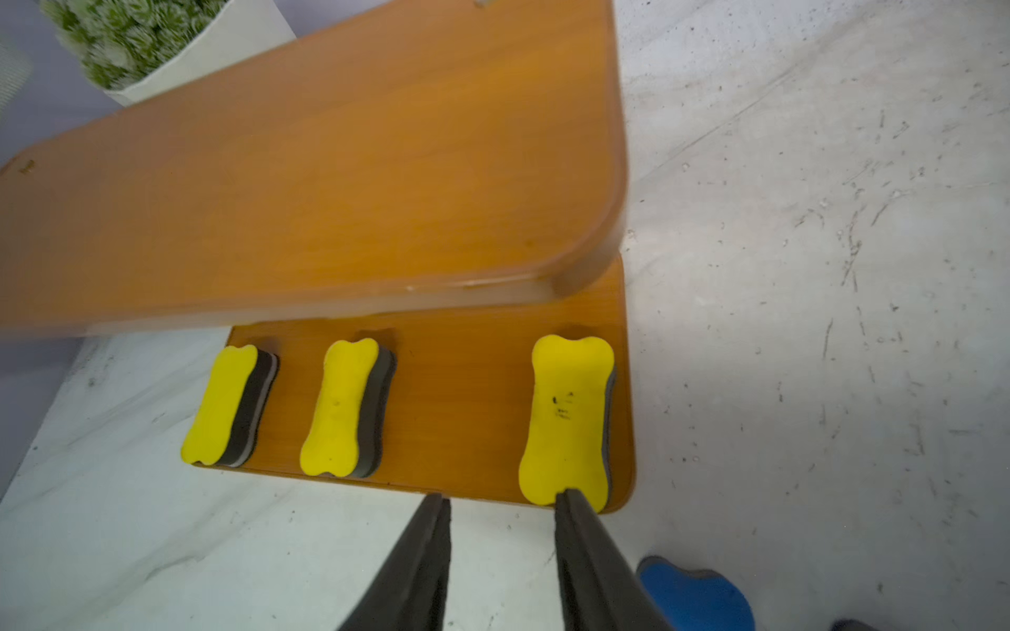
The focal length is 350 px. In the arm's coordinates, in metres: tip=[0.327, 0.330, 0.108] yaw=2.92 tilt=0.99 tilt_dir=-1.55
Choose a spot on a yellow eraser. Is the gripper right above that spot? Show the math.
Yellow eraser: at (566, 458)
Where the gripper would land: (550, 510)
Error right in the image ≈ 0.008 m
Error up in the image ≈ 0.018 m
Image right, in the arm's axes = (cos(yaw), sin(yaw)) = (cos(2.92), sin(2.92)) = (-0.976, 0.220)
Image up, in the arm's axes = (-sin(yaw), cos(yaw)) = (-0.220, -0.976)
Move = error right · image right + error up · image up = 0.008 · (-0.976, 0.220) + 0.018 · (-0.220, -0.976) = (-0.012, -0.016) m
New position = tip + move = (0.327, 0.330) + (-0.012, -0.016) = (0.315, 0.314) m
Distance to move = √((-0.012)² + (-0.016)²) = 0.02000 m
Lined up (within 0.02 m)? 0.02000 ≥ 0.02, so no
